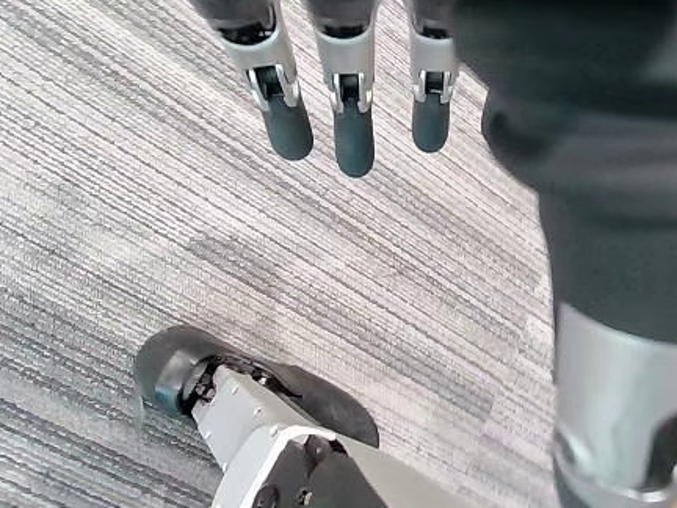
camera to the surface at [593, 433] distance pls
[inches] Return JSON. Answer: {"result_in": 2.6}
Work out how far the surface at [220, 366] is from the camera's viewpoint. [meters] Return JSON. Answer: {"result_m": 0.347}
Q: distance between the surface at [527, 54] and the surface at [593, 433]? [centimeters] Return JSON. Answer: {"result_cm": 5.4}
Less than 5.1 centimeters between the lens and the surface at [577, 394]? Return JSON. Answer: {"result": false}
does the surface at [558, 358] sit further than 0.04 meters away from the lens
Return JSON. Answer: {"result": true}
